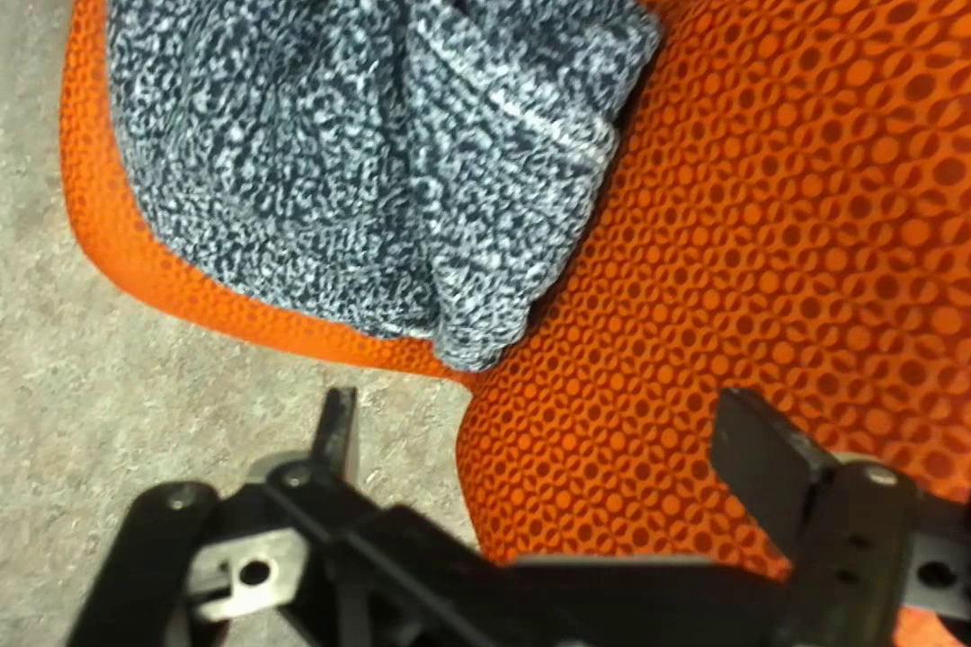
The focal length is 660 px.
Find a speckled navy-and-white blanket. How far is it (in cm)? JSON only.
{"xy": [367, 161], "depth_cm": 46.2}
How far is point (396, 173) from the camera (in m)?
0.464
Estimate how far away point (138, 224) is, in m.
0.643
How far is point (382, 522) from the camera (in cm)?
9.6
